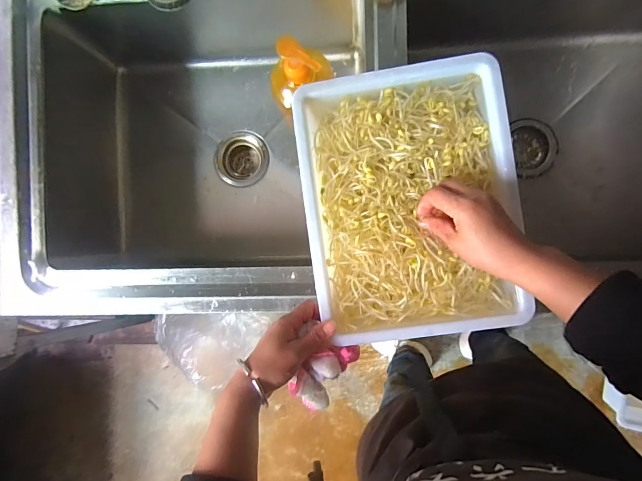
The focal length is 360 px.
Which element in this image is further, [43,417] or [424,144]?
[43,417]

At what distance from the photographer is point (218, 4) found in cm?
64.1

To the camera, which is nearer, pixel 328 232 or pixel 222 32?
pixel 328 232

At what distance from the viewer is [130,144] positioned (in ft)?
2.420

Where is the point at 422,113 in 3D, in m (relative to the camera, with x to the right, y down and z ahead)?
(0.125, -0.156, 0.443)

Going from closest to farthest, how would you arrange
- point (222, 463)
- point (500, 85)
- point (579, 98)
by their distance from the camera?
point (222, 463), point (500, 85), point (579, 98)

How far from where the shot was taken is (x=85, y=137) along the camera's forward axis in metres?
0.656

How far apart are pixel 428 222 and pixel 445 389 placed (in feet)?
1.078

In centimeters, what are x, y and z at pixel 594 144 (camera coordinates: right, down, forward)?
(51.2, -17.9, 66.8)

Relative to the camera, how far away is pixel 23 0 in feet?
1.842

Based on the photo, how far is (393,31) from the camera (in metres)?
0.510

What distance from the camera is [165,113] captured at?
0.766 metres

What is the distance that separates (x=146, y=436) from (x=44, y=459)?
1.082 ft

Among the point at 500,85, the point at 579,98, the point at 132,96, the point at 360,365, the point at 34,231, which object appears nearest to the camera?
the point at 500,85

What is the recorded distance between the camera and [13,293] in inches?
22.06

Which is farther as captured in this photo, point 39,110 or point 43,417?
point 43,417

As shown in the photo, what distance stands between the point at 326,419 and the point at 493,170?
1.100 metres

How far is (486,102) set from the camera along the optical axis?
421 millimetres

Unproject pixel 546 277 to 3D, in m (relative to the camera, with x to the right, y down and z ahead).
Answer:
(0.213, 0.035, 0.338)

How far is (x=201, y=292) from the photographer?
1.786 feet

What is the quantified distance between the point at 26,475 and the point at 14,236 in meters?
1.144

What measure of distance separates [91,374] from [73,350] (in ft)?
0.365

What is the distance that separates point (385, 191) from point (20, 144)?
1.825 ft
